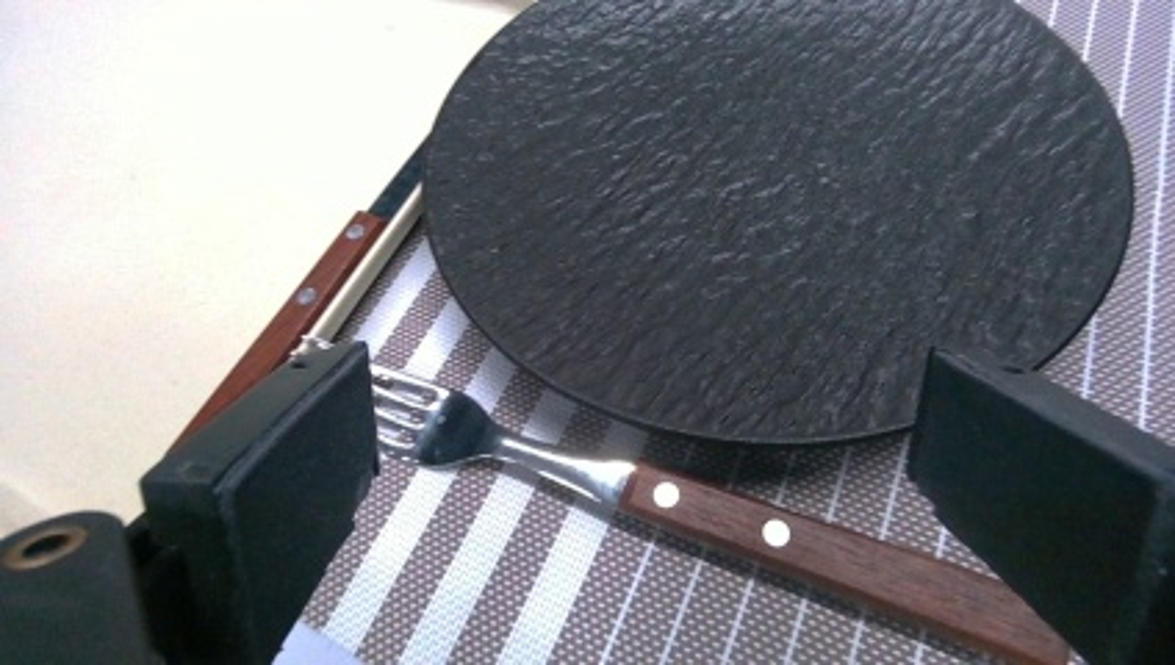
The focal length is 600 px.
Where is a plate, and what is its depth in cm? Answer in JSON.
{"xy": [782, 209], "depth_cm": 18.9}
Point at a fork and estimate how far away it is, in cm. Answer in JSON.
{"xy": [694, 505], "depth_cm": 14.7}
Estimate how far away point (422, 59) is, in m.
0.262
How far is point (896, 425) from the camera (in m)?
0.144
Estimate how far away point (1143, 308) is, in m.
0.170
